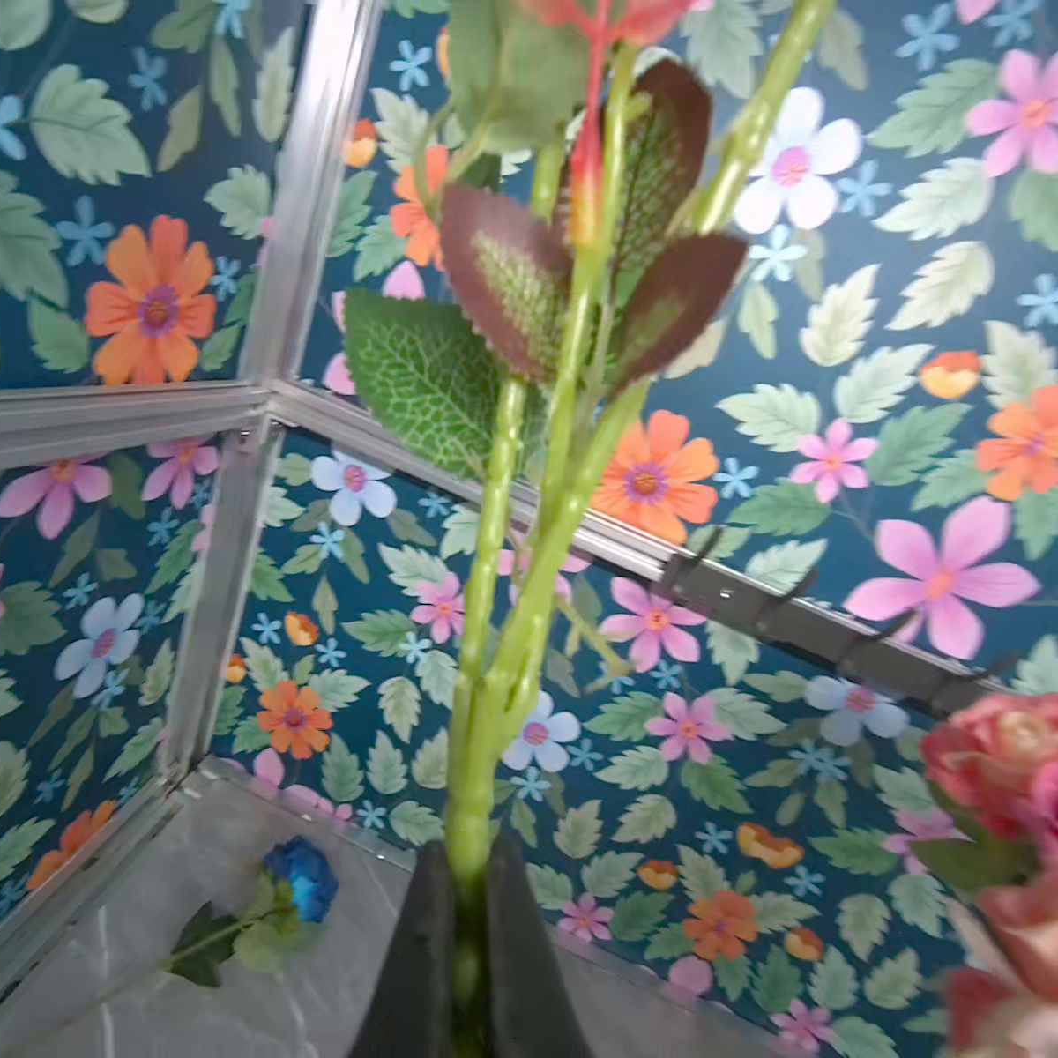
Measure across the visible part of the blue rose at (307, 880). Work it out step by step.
Real span ≈ 6.7 cm
Edge pixels: (281, 844), (328, 909)
Apparent span = √((328 - 281)² + (909 - 844)²) = 80 px
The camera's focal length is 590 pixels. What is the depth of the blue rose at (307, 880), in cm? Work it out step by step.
Depth = focal length × real span / apparent span = 590 × 6.7 / 80 = 49.4 cm
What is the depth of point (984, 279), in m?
0.433
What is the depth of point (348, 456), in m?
0.567
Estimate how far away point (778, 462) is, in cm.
49.0
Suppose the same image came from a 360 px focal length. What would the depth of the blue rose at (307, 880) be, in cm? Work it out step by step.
Depth = focal length × real span / apparent span = 360 × 6.7 / 80 = 30.1 cm
